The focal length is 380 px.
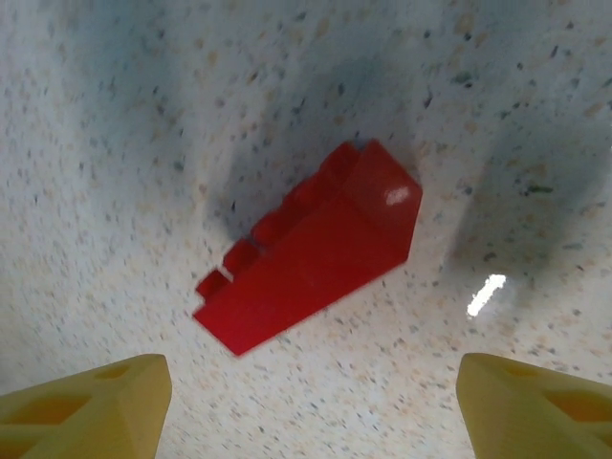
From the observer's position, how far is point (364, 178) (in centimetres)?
7.9

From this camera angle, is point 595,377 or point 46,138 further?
point 46,138

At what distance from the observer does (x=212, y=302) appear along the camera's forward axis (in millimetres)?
100

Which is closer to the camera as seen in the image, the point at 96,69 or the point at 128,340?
the point at 96,69

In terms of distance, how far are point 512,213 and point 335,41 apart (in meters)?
0.059

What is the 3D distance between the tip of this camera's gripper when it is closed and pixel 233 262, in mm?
35

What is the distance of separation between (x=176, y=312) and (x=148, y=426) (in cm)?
8.5

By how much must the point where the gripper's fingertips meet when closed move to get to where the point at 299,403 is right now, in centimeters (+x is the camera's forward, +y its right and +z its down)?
(7.7, -0.5, 4.3)

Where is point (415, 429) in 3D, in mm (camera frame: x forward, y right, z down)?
(151, 44, 80)

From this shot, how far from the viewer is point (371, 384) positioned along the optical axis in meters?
0.145

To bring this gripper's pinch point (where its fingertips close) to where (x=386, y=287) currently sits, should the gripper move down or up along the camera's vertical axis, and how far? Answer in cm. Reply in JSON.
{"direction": "up", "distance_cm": 1.8}

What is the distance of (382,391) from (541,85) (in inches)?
4.59

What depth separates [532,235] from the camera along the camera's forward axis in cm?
9.2

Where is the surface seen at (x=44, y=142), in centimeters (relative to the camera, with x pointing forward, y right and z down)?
(13.4, -9.5, -3.3)

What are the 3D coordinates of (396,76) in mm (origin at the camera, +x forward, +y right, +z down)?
(84, 20, -35)

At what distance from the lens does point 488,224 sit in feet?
0.310

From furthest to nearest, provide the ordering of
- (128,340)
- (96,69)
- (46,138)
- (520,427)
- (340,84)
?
(128,340) > (46,138) > (96,69) > (340,84) > (520,427)

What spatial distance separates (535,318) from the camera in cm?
10.5

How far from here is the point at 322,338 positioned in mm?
140

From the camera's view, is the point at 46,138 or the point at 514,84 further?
the point at 46,138

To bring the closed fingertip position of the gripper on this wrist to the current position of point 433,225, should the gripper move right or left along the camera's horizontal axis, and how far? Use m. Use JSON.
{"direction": "right", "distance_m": 0.032}

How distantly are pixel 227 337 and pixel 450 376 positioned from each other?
7.8 centimetres

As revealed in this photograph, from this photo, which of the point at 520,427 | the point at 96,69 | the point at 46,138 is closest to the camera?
the point at 520,427

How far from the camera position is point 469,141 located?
8.6 centimetres

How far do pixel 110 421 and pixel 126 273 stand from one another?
0.340 feet

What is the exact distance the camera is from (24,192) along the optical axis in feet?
0.508

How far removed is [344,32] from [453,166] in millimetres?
40
